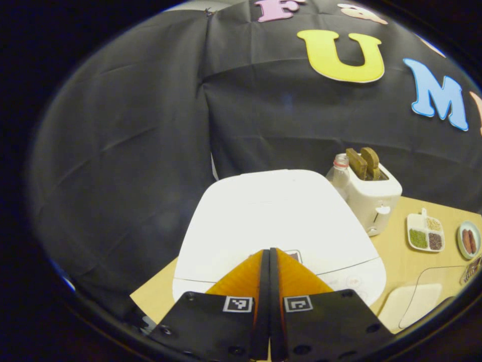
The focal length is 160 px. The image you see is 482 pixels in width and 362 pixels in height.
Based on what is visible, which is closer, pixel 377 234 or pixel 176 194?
pixel 377 234

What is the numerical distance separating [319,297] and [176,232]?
89.8 centimetres

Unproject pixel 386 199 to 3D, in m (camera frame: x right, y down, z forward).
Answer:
(0.333, 0.050, 0.257)

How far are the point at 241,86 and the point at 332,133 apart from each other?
48.6 centimetres

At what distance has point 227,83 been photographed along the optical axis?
2.166ft

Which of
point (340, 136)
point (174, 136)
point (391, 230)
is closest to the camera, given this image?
point (391, 230)

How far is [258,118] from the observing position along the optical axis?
0.686 m

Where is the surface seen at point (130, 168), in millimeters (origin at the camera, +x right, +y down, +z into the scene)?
(-481, -58, 572)

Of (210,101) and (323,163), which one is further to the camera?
(210,101)

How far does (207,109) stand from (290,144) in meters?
0.492

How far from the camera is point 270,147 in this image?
2.398 feet

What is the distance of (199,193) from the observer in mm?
888

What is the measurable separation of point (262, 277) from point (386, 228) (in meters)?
0.487

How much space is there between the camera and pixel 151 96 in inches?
21.09

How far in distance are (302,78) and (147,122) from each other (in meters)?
0.679

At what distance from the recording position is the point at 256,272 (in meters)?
0.104

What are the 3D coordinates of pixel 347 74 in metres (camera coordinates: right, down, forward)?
(0.378, -0.474, 0.378)

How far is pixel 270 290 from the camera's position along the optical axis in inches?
3.04

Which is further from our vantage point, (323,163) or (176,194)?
(176,194)

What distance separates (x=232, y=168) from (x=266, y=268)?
83.0 cm

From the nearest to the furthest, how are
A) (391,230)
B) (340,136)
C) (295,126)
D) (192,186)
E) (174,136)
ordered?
1. (391,230)
2. (340,136)
3. (295,126)
4. (174,136)
5. (192,186)

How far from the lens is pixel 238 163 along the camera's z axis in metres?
0.875

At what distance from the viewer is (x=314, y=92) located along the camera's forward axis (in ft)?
1.640
